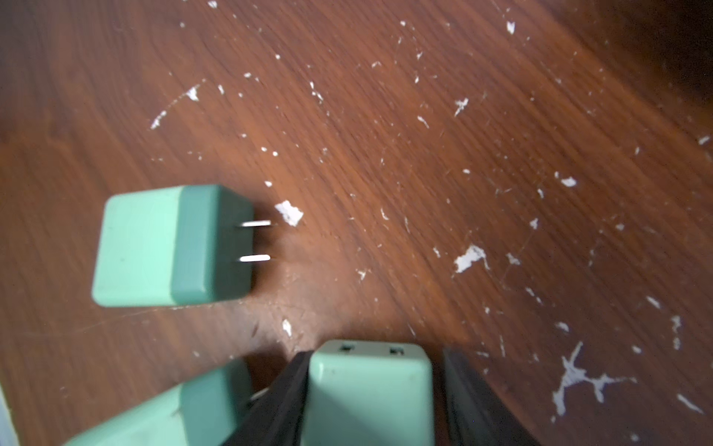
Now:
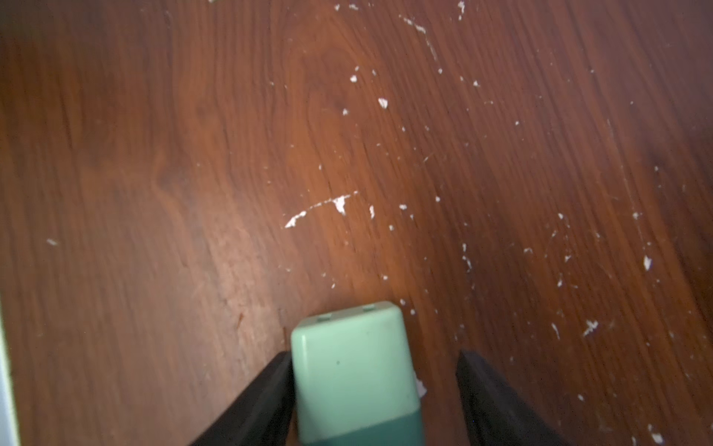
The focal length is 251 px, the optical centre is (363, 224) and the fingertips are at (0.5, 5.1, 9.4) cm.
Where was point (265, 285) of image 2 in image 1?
[144, 177]
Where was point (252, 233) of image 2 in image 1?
[126, 144]
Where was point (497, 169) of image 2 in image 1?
[327, 10]
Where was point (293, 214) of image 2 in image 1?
[156, 116]
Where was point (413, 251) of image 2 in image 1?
[264, 105]
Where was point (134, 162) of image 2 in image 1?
[31, 128]
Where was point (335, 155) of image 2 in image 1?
[181, 60]
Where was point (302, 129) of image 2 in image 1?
[150, 52]
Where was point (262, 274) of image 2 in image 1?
[140, 169]
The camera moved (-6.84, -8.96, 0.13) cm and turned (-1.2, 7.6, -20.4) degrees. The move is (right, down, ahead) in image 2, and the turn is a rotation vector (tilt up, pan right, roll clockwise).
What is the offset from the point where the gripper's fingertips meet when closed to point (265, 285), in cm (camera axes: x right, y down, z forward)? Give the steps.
In image 1: (144, 177)
Lens distortion: small
With the camera's turn undone = (144, 177) rotated by (1.2, -7.6, 20.4) degrees = (113, 75)
Shift in y = 75 - 285 = -210 px
Pixels from centre = 75 - 224 = -149 px
Depth = (focal length · move down - pixels from centre · move ahead) / shift = (251 · (-8.96) - (-149) · 0.13) / (-210) = (-2248.96 - (-19.37)) / (-210) = -2229.59 / (-210) = 10.6 cm
Right of the camera ≈ -4.2 cm
Down from the camera ≈ 2.4 cm
Offset = (right, down, depth) - fingertips = (-4.2, 2.4, 10.6) - (0.5, 5.1, 9.4) = (-4.7, -2.7, 1.2) cm
If I closed now, would that point be between the fingertips? no
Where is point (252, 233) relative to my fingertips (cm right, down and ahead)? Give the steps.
In image 1: (126, 144)
Lens distortion: small
With the camera's turn undone = (126, 144) rotated by (1.2, -7.6, 20.4) degrees = (105, 30)
Shift in y = 30 - 233 = -203 px
Pixels from centre = 30 - 224 = -194 px
Depth = (focal length · move down - pixels from centre · move ahead) / shift = (251 · (-8.96) - (-194) · 0.13) / (-203) = (-2248.96 - (-25.22)) / (-203) = -2223.74 / (-203) = 11.0 cm
Right of the camera = (x - centre x) · depth / focal length = (252 - 363) · 11.0 / 251 = -4.9 cm
Down from the camera = (y - centre y) · depth / focal length = (233 - 224) · 11.0 / 251 = 0.4 cm
Offset = (right, down, depth) - fingertips = (-4.9, 0.4, 11.0) - (0.5, 5.1, 9.4) = (-5.4, -4.7, 1.6) cm
If I closed now, would that point be between the fingertips? no
